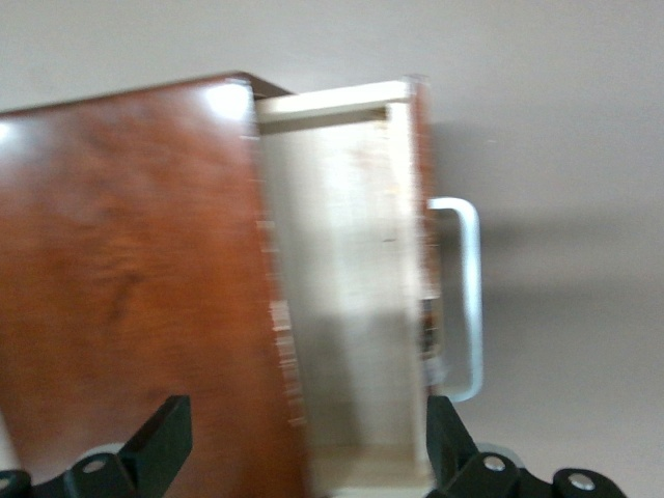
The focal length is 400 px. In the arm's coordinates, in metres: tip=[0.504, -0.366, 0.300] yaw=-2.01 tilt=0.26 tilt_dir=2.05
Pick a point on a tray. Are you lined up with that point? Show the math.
Tray: pixel (348, 280)
Spot straight below the gripper: (356, 266)
Gap right in the picture ≈ -0.007 m
Gap up in the picture ≈ -0.013 m
Picture right, in the arm's axes = (cos(yaw), sin(yaw)) = (cos(-2.01), sin(-2.01)) = (-0.425, -0.905)
Picture up, in the arm's axes = (-sin(yaw), cos(yaw)) = (0.905, -0.425)
Move = gap right × picture right + gap up × picture up = -0.007 × (-0.425, -0.905) + (-0.013) × (0.905, -0.425) = (-0.009, 0.012) m
Goal = tip + move = (0.504, -0.366) + (-0.009, 0.012) = (0.495, -0.354) m
Distance to move = √((-0.009)² + 0.012²) = 0.015 m
Lined up (within 0.02 m)? 0.015 < 0.02, so yes
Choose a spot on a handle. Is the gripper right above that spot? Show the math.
Handle: pixel (467, 301)
Spot straight below the gripper: (356, 266)
Gap right in the picture ≈ 0.113 m
Gap up in the picture ≈ -0.080 m
Picture right, in the arm's axes = (cos(yaw), sin(yaw)) = (cos(-2.01), sin(-2.01)) = (-0.425, -0.905)
Picture up, in the arm's axes = (-sin(yaw), cos(yaw)) = (0.905, -0.425)
Move = gap right × picture right + gap up × picture up = 0.113 × (-0.425, -0.905) + (-0.080) × (0.905, -0.425) = (-0.120, -0.068) m
Goal = tip + move = (0.504, -0.366) + (-0.120, -0.068) = (0.384, -0.434) m
Distance to move = √((-0.120)² + (-0.068)²) = 0.138 m
Lined up (within 0.02 m)? 0.138 ≥ 0.02, so no
